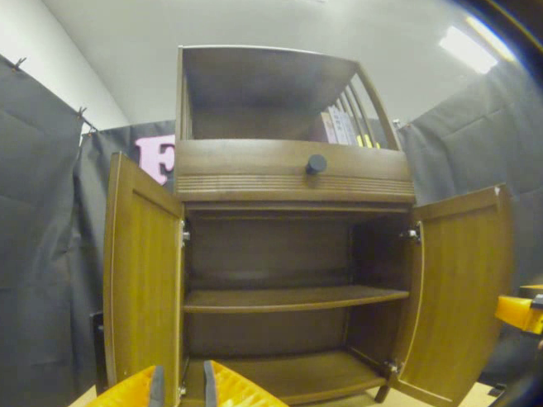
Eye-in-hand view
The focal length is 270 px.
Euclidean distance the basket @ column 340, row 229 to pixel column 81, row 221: No basket in view.
brown wooden shoe cabinet pixel: column 292, row 177
